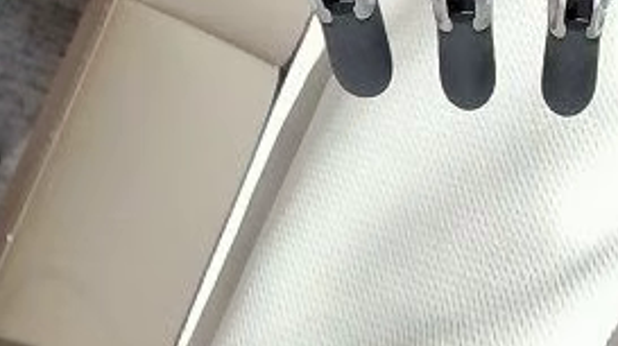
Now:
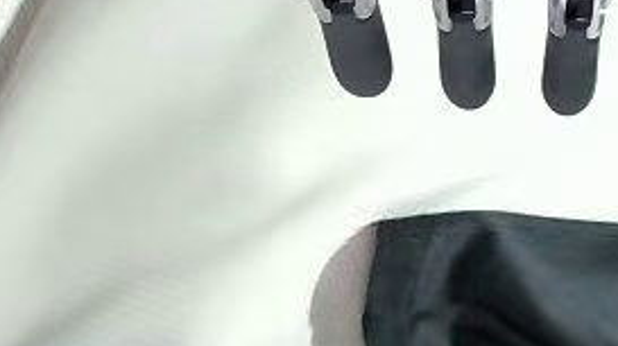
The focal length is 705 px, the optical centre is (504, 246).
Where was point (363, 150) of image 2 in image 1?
out of view
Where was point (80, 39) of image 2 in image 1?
[370, 105]
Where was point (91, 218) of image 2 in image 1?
[383, 277]
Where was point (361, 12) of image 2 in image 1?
on the gripper
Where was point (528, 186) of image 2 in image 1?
out of view
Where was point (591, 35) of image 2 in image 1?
on the gripper
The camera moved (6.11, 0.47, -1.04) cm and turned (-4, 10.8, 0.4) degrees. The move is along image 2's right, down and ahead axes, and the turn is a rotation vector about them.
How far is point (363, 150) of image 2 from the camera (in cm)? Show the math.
Same point in image 1: out of view, so can't triangulate
Estimated depth ≈ 28.2 cm
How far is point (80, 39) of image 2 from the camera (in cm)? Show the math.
Same point in image 1: (370, 105)
Lens distortion: small
With the camera's turn undone = (370, 105) rotated by (4, -10.8, -0.4) degrees = (220, 45)
Parallax in x = 220 - 80 = 140 px
Pixels from centre = 220 - 504 = -284 px
Depth = (focal length · move right - pixels from centre · move ahead) / parallax = (705 · 6.11 - (-284) · (-1.04)) / 140 = (4307.55 - 295.36) / 140 = 4012.19 / 140 = 28.7 cm
